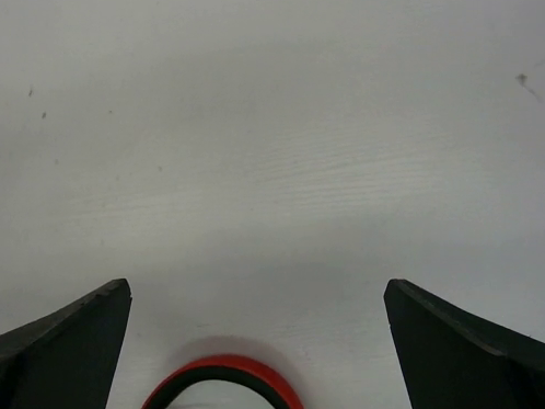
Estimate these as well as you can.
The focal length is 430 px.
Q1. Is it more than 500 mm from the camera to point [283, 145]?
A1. no

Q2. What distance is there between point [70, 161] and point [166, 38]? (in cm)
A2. Best guess: 15 cm.

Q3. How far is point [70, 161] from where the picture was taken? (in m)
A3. It's about 0.41 m away.

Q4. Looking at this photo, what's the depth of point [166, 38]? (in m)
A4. I'd estimate 0.39 m.

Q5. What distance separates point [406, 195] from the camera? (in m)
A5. Somewhere near 0.36 m.

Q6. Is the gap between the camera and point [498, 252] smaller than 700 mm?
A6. yes

